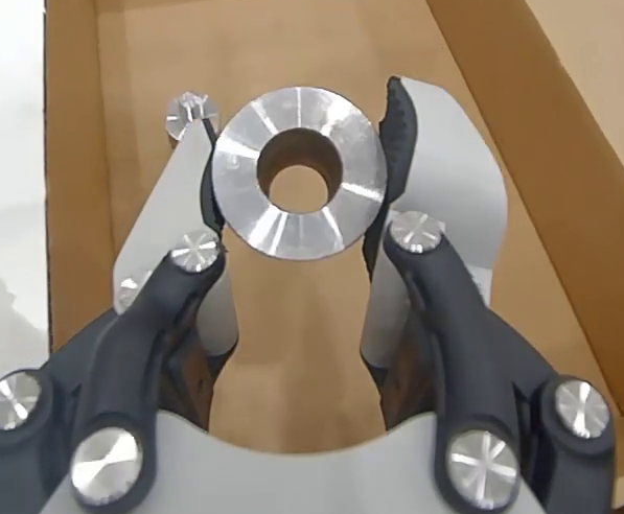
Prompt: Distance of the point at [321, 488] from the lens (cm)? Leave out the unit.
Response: 6.5

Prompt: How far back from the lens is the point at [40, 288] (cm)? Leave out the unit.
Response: 23.3

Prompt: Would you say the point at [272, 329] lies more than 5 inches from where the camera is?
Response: Yep

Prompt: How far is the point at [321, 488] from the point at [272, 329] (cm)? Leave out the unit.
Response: 16.9

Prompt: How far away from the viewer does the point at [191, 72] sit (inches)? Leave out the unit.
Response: 10.3

